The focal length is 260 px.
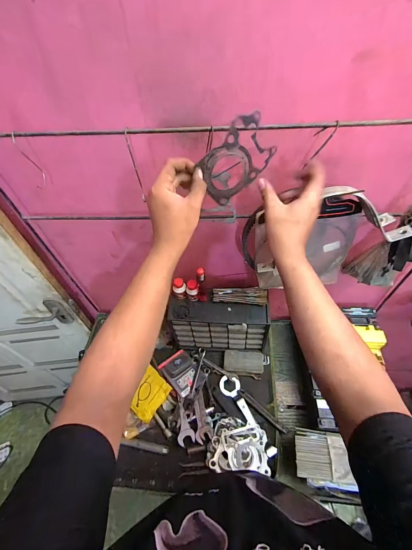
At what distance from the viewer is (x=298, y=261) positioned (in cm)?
38.2

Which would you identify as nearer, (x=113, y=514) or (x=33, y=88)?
(x=33, y=88)

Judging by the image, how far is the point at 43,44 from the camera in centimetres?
41.6

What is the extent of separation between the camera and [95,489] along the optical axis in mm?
303

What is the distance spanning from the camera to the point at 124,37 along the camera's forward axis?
15.79 inches

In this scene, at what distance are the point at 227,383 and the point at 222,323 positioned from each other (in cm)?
21.2

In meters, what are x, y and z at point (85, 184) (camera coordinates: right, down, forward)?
(-0.285, -0.215, 0.621)

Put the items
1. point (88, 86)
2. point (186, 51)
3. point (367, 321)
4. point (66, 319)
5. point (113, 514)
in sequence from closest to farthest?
point (186, 51) < point (88, 86) < point (113, 514) < point (367, 321) < point (66, 319)

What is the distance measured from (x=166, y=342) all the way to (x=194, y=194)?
654mm

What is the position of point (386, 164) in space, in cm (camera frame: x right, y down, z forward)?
(35.2, -21.4, 51.1)

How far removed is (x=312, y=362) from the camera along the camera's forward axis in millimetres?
387

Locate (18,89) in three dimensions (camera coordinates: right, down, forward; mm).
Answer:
(-333, -330, 467)

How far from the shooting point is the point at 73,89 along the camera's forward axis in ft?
1.508

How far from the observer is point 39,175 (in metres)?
0.577

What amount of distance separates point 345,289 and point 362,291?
0.182ft

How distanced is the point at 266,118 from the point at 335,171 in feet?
0.612

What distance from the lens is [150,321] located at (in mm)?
376

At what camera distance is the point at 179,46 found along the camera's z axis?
1.324 feet

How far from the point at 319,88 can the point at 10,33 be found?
495mm

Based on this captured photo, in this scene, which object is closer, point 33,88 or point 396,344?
point 33,88

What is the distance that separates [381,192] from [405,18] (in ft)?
0.918

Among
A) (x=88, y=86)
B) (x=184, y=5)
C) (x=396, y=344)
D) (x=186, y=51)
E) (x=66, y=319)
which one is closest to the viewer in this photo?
(x=184, y=5)

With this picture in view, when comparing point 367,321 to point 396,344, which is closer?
point 367,321
